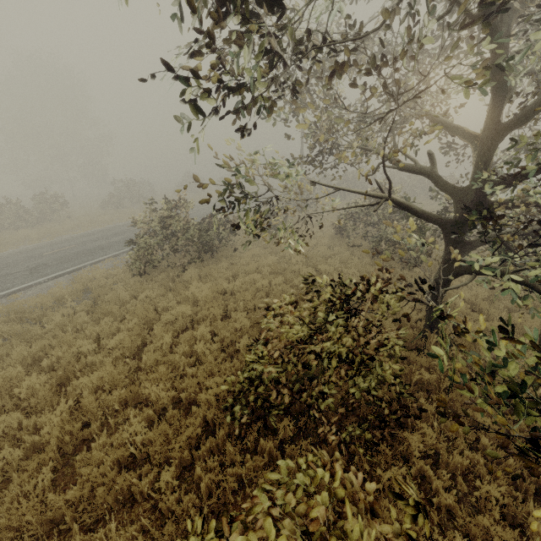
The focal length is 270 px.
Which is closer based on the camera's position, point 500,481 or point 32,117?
point 500,481

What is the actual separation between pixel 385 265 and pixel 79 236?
1994 cm

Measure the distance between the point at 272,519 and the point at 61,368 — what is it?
20.6 ft

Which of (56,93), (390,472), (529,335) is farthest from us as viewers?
(56,93)

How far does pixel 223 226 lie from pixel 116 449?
10662 millimetres

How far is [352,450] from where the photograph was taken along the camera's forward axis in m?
4.70

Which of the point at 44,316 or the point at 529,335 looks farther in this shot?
the point at 44,316

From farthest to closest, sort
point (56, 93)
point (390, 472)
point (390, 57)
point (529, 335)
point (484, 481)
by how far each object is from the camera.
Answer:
point (56, 93) > point (390, 57) > point (484, 481) > point (390, 472) > point (529, 335)

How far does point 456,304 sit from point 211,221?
10615mm

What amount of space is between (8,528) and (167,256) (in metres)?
10.1

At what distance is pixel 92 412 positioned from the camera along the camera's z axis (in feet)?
17.9

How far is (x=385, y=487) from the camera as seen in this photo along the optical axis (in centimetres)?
395

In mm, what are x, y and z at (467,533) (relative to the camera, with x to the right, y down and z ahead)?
(2684, 3580, 3678)

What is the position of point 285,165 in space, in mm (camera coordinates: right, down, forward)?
(312, -2217, 5699)

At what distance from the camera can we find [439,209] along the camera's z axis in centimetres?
2233

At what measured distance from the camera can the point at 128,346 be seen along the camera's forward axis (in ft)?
23.7

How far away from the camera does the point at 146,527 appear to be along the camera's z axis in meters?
3.86

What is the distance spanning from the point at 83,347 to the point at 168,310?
2.82m

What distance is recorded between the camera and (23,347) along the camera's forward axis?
7203 millimetres

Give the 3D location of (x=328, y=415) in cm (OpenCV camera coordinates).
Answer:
(112, 281, 525)

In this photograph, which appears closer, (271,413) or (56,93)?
(271,413)

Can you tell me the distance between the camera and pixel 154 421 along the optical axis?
5.50 meters

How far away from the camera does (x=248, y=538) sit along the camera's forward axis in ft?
6.15
